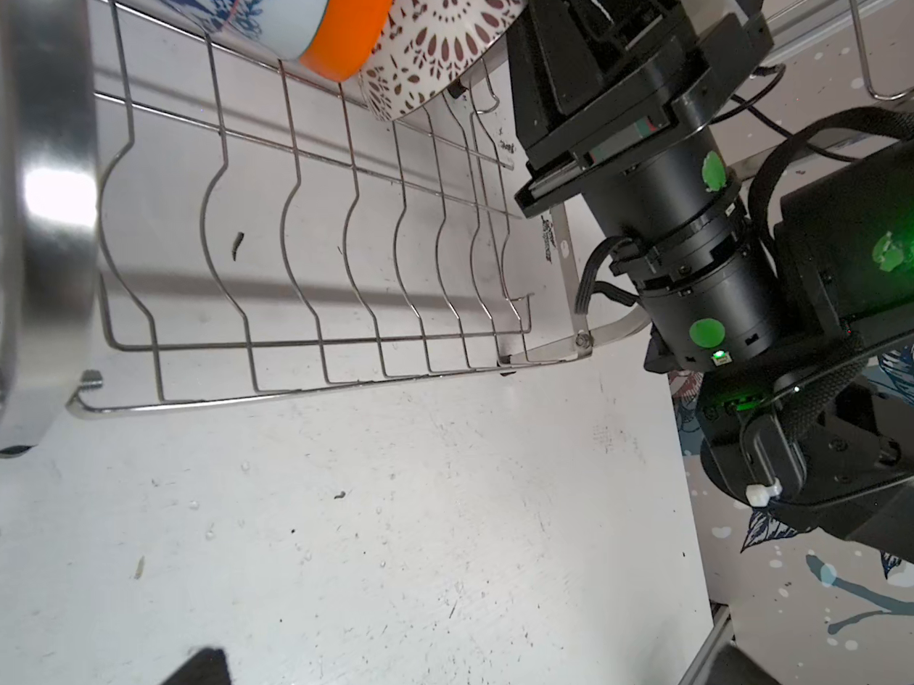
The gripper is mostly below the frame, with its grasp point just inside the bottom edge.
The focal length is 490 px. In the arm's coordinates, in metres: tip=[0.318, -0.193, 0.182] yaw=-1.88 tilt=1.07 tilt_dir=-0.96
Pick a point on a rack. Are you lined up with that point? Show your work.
Rack: pixel (291, 246)
Going straight down, the gripper lands at: (154, 614)
Gap right in the picture ~ 0.036 m
Gap up in the picture ~ 0.174 m
Picture right, in the arm's axes = (cos(yaw), sin(yaw)) = (cos(-1.88), sin(-1.88)) = (-0.304, -0.953)
Picture up, in the arm's axes = (-sin(yaw), cos(yaw)) = (0.953, -0.304)
Move = gap right * picture right + gap up * picture up = 0.036 * (-0.304, -0.953) + 0.174 * (0.953, -0.304) = (0.155, -0.087) m
New position = tip + move = (0.318, -0.193) + (0.155, -0.087) = (0.473, -0.280) m
Distance to move = sqrt(0.155**2 + (-0.087)**2) = 0.178 m
Lined up (within 0.02 m)? 0.178 >= 0.02, so no
